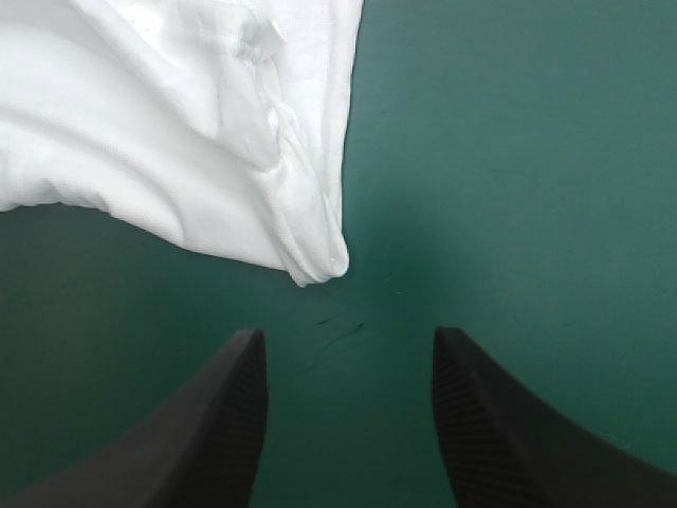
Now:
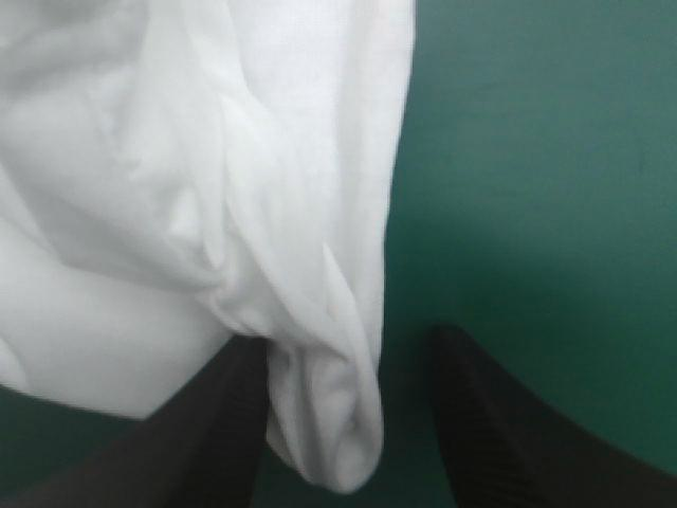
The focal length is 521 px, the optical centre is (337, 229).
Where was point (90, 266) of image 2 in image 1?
[217, 187]
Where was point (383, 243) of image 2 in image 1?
[341, 176]
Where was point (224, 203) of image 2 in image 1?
[275, 157]
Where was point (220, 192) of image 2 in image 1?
[274, 153]
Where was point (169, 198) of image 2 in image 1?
[253, 155]
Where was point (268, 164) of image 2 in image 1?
[294, 142]
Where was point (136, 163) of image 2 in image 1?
[242, 141]
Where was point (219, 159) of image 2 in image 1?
[274, 140]
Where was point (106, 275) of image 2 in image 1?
[223, 192]
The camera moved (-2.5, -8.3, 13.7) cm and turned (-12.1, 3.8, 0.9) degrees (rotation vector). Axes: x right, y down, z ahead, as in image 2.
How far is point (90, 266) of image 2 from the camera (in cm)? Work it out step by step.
In image 1: (217, 187)
Lens distortion: small
With the camera's turn undone = (217, 187) rotated by (12.1, -3.8, -0.9) degrees = (173, 73)
Shift in y = 73 - 266 = -193 px
Pixels from centre = 73 - 229 = -156 px
Depth = (focal length * move down - pixels from centre * move ahead) / shift = (521 * (-8.3) - (-156) * 13.7) / (-193) = (-4324.3 - (-2137.2)) / (-193) = -2187.1 / (-193) = 11.3 cm
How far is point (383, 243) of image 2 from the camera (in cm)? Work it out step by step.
In image 1: (341, 176)
Lens distortion: small
With the camera's turn undone = (341, 176) rotated by (12.1, -3.8, -0.9) degrees = (304, 61)
Shift in y = 61 - 243 = -182 px
Pixels from centre = 61 - 229 = -168 px
Depth = (focal length * move down - pixels from centre * move ahead) / shift = (521 * (-8.3) - (-168) * 13.7) / (-182) = (-4324.3 - (-2301.6)) / (-182) = -2022.7 / (-182) = 11.1 cm
